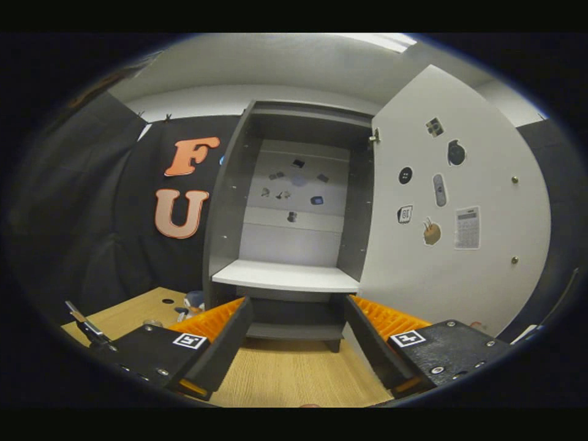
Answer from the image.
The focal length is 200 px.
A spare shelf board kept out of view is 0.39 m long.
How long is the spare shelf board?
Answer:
The spare shelf board is 0.39 m long.
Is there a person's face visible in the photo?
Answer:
No, there isn't.
Is point (162, 212) or is point (385, 342) the farther one from the camera?
Answer:
point (162, 212)
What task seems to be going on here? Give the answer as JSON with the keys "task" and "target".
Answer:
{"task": "opening, closing or reaching into a cabinet with a gripper", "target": "cabinet"}
Looking at this photo, what's the depth of point (335, 113)?
Answer:
22.0 inches
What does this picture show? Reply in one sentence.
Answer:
A fisheye view from a gripper shows an open grey and white cabinet on a wooden surface, with stickers on its door and back panel and large orange-red letters on a dark curtain to the left.
In this image, which is closer: the cabinet at (295, 214) or point (375, 315)?
Answer:
point (375, 315)
